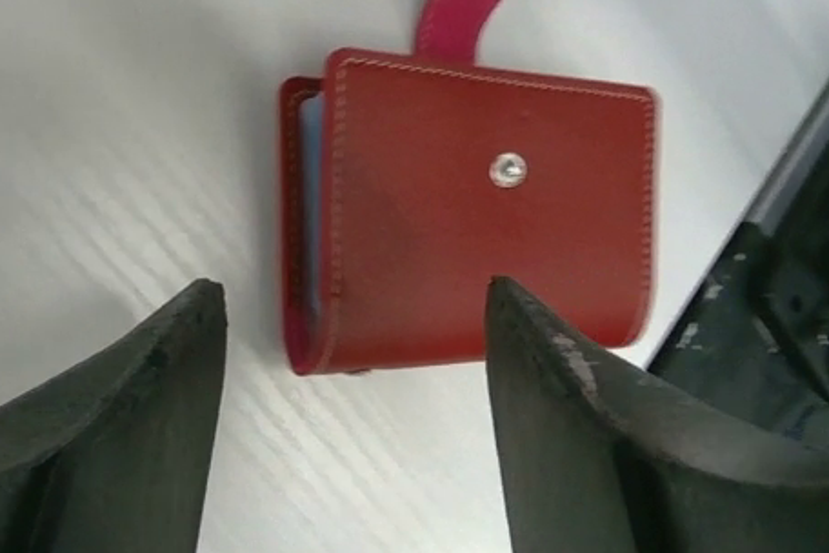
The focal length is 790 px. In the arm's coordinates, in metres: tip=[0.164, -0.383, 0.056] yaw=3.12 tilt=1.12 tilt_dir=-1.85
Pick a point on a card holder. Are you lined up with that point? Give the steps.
Card holder: at (471, 170)
Spot straight below the gripper: (261, 306)
Gap right in the image ~ 0.047 m
Gap up in the image ~ 0.033 m
Image right, in the arm's axes = (cos(yaw), sin(yaw)) = (cos(3.12), sin(3.12)) = (-1.000, 0.022)
Image up, in the arm's axes = (-sin(yaw), cos(yaw)) = (-0.022, -1.000)
Move = gap right * image right + gap up * image up = 0.047 * (-1.000, 0.022) + 0.033 * (-0.022, -1.000) = (-0.048, -0.032) m
New position = tip + move = (0.164, -0.383) + (-0.048, -0.032) = (0.116, -0.415) m
Distance to move = sqrt((-0.048)**2 + (-0.032)**2) = 0.058 m
Lined up (within 0.02 m)? 0.058 >= 0.02, so no
